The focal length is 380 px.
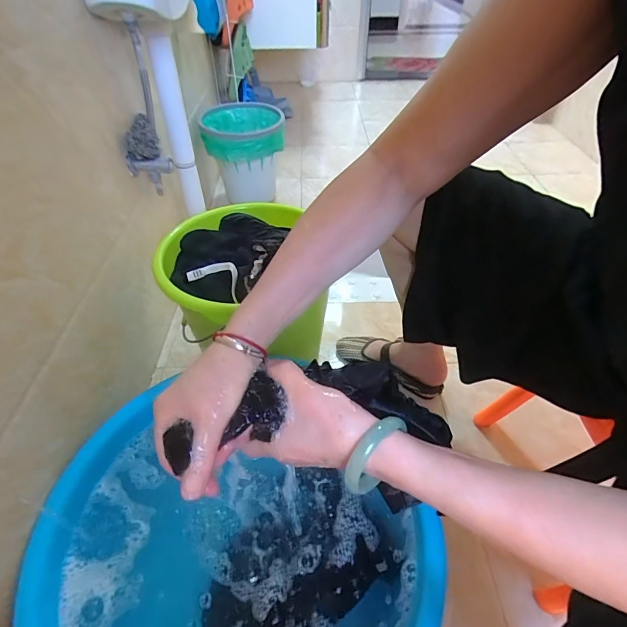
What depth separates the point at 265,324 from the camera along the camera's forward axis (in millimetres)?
326

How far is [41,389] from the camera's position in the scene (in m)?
0.498

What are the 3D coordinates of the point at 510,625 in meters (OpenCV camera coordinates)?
(0.273, 0.432, 0.530)

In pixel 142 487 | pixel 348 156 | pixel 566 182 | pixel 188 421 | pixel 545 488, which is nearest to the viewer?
pixel 545 488

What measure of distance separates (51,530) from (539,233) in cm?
69.5

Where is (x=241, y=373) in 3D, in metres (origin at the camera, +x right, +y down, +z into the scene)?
(-0.059, 0.049, 0.312)

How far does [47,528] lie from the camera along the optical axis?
1.566 ft

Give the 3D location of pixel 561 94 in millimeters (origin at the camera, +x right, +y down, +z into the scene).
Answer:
(178, -158, 275)

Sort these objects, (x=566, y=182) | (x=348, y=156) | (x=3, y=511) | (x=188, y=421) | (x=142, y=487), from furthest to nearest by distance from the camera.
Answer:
1. (x=348, y=156)
2. (x=566, y=182)
3. (x=142, y=487)
4. (x=3, y=511)
5. (x=188, y=421)

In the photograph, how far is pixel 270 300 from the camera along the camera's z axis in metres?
0.332

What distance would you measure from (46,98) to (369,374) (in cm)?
57.5

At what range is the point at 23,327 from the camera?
473 mm

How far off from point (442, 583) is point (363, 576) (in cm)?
9.2

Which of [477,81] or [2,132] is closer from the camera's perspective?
[477,81]

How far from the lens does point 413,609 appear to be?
434mm

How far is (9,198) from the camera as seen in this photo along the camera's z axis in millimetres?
446

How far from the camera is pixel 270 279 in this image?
342 mm

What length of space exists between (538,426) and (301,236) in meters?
0.682

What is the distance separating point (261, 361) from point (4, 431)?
1.112 feet

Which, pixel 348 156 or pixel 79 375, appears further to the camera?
pixel 348 156

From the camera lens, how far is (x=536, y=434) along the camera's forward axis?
0.756 meters

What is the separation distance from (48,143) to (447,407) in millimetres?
803

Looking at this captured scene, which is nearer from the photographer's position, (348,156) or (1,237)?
(1,237)
